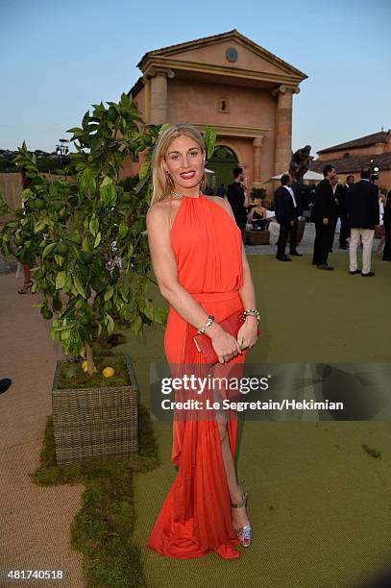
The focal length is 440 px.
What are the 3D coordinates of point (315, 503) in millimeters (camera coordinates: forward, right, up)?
(2527, 692, -1210)

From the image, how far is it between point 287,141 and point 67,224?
23.0 m

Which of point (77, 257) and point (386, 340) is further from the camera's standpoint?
point (386, 340)

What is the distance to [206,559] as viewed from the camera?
2.12 meters

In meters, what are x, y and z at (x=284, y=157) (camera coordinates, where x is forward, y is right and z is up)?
(23.70, 4.83, 7.40)

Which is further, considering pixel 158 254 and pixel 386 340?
pixel 386 340

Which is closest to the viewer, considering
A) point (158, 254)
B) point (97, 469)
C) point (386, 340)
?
point (158, 254)

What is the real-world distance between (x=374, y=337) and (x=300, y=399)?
198 cm

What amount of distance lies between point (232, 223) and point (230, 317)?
440 millimetres

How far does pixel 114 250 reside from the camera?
8.88 feet

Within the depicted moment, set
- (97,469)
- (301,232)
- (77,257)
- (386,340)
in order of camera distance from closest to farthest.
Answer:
1. (77,257)
2. (97,469)
3. (386,340)
4. (301,232)

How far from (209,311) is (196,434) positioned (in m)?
0.56

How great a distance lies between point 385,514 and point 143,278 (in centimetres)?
193

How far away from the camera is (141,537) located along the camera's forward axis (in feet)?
7.32

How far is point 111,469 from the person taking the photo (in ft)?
8.93

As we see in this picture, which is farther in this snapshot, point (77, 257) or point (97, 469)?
point (97, 469)

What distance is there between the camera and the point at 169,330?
6.83ft

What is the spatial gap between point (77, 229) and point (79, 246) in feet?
0.88

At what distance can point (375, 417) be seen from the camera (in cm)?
343

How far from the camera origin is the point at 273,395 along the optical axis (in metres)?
3.83

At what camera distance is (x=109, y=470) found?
272 cm

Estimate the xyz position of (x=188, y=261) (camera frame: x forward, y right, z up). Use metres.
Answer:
(1.91, -0.03, 0.14)

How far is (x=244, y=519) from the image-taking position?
7.23ft
